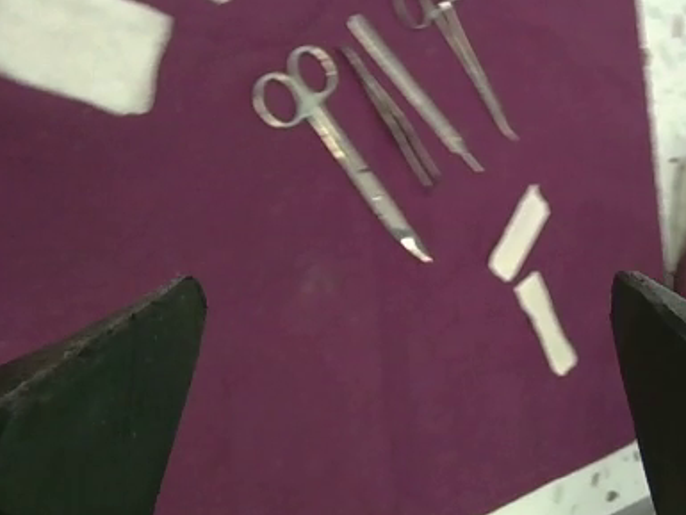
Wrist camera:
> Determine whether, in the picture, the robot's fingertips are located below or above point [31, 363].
above
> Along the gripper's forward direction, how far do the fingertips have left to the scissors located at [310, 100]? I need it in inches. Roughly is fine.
around 7in
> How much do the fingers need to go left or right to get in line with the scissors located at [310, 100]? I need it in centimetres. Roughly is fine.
6cm left
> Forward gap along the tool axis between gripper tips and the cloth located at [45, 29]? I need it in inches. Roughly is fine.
around 6in
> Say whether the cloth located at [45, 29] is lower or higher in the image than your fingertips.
higher
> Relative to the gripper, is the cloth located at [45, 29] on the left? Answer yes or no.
yes
